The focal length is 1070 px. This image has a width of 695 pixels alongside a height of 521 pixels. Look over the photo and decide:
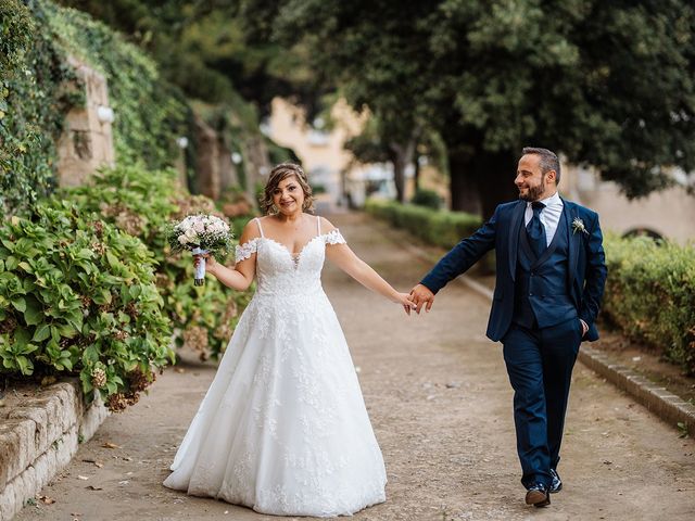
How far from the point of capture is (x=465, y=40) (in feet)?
54.7

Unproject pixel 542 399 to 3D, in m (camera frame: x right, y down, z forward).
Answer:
(1.04, 0.74, 5.68)

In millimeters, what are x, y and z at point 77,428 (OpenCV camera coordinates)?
(-1709, 1063, 6758)

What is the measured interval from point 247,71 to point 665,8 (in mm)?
25440

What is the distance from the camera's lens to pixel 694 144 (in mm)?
17516

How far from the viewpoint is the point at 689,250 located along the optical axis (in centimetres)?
927

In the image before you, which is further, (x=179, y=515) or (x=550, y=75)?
(x=550, y=75)

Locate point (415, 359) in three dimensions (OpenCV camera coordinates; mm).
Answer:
(685, 1003, 10773)

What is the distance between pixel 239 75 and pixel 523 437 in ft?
121

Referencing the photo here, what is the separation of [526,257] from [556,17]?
10.8 m

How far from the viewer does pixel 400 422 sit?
7926mm

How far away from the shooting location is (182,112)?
797 inches

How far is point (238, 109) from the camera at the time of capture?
30.6 metres

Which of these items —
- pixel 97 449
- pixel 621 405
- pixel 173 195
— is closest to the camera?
pixel 97 449

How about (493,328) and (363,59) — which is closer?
(493,328)

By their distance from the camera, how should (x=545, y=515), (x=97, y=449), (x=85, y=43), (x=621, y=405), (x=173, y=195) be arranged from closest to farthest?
(x=545, y=515), (x=97, y=449), (x=621, y=405), (x=173, y=195), (x=85, y=43)

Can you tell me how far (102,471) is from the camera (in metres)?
6.45

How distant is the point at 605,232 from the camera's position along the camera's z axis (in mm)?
13078

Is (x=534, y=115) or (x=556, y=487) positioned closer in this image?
(x=556, y=487)

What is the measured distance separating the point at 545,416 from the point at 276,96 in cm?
3996

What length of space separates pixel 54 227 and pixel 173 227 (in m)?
1.47

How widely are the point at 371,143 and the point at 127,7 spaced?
23.3 metres

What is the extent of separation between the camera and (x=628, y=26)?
52.1 ft
